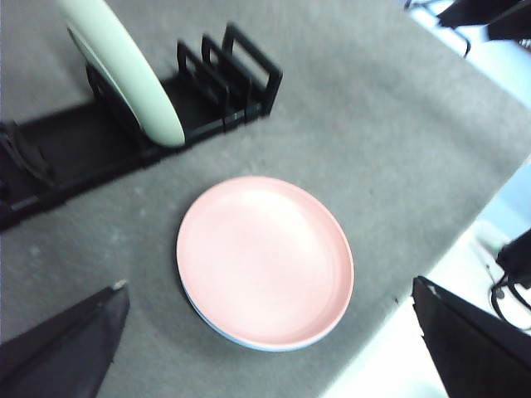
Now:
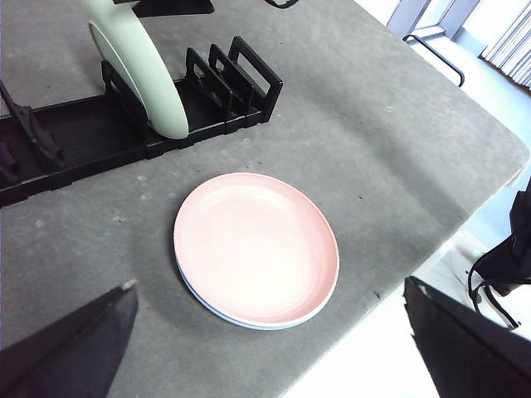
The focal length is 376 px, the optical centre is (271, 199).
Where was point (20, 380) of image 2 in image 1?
on the gripper
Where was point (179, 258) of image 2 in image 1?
[184, 277]
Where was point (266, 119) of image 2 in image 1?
[267, 113]
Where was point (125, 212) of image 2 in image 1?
[125, 230]
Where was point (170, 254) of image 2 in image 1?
[175, 274]
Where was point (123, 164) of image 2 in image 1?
[118, 177]
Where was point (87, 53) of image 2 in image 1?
[71, 54]
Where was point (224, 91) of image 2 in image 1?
[220, 87]
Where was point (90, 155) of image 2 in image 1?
[83, 170]
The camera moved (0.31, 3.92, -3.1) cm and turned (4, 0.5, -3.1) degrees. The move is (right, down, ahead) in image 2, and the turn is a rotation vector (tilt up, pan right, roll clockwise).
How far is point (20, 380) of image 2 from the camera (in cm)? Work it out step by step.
Same point in image 1: it moves with the camera, so can't triangulate
Estimated depth: about 7.3 cm
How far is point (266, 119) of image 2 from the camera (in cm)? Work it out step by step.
Same point in image 1: (267, 113)
Lens distortion: small
Without the rotation = (267, 113) rotated by (-4, -0.5, 3.1) degrees = (268, 140)
Parallax in y = 140 - 119 = 21 px
Pixels from centre = 140 - 199 = -59 px
Depth = (focal length * move down - pixels from centre * move ahead) / parallax = (376 * 3.92 - (-59) * (-3.1)) / 21 = (1473.92 - 182.9) / 21 = 1291.02 / 21 = 61.5 cm
